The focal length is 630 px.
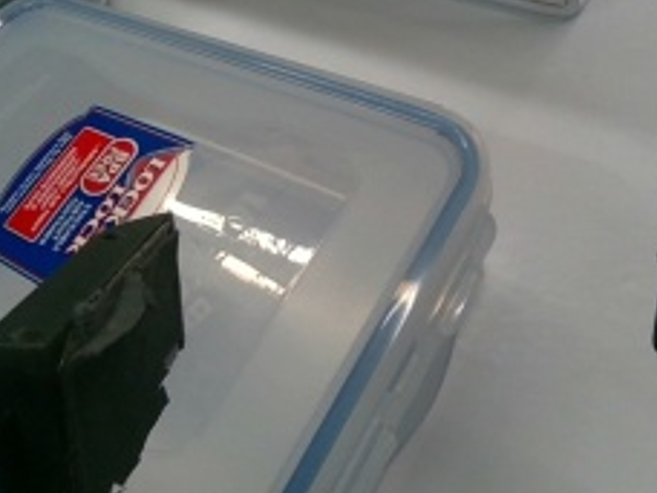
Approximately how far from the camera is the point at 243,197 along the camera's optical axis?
6.11 inches

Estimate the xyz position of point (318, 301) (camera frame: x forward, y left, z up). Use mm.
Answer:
(138, 2, -12)

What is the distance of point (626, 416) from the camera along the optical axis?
0.17 meters

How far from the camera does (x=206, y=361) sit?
0.14m

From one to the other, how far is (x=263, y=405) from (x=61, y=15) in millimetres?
159

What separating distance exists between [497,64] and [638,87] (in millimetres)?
53

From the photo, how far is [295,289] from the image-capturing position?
0.462ft

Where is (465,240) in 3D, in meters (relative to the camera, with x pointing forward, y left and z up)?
(0.138, -0.031, 0.001)

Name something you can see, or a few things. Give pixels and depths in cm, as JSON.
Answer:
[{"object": "red-and-blue label", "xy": [85, 188], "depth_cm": 17.0}]

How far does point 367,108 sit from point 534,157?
8.8 cm

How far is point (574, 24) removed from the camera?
0.787 ft

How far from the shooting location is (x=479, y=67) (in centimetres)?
24.3

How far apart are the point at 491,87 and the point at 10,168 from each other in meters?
0.17

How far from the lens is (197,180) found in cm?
16.1

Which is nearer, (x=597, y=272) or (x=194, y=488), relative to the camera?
(x=194, y=488)

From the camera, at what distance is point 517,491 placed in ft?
0.57

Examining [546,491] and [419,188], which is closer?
[419,188]

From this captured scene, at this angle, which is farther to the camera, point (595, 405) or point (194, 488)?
point (595, 405)
